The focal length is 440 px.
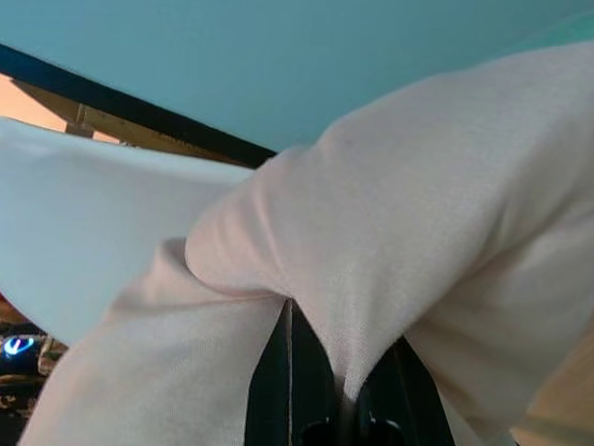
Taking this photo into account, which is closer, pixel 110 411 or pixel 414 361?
pixel 414 361

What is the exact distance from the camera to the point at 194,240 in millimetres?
137

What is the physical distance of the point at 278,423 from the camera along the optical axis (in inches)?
2.58

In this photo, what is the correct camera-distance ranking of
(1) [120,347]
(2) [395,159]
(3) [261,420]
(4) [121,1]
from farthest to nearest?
(4) [121,1] → (1) [120,347] → (2) [395,159] → (3) [261,420]

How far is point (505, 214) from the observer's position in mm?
89

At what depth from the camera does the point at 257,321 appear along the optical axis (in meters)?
0.103

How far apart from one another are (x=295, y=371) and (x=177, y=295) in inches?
2.75

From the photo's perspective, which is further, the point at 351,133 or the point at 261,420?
the point at 351,133

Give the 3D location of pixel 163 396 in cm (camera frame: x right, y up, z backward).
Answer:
(-3.1, -4.0, -10.1)

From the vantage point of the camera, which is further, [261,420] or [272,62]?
[272,62]

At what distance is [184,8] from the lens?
39.4 cm

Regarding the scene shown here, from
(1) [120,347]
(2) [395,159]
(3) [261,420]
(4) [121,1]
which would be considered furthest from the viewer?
(4) [121,1]

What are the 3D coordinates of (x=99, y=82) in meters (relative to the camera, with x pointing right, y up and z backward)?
(-0.189, 0.134, -0.415)

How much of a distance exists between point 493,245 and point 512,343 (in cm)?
3.7

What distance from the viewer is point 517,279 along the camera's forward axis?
4.03 inches

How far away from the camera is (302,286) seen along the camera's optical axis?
0.084 m

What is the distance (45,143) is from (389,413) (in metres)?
0.413

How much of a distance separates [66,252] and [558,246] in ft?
1.542

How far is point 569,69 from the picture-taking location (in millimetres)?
102

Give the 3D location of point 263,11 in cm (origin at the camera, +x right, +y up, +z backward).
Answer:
(-3.1, 19.7, -40.9)

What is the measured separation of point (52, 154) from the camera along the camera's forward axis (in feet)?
1.277

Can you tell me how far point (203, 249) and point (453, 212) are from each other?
7.3cm

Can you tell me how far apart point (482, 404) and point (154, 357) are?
0.082 meters
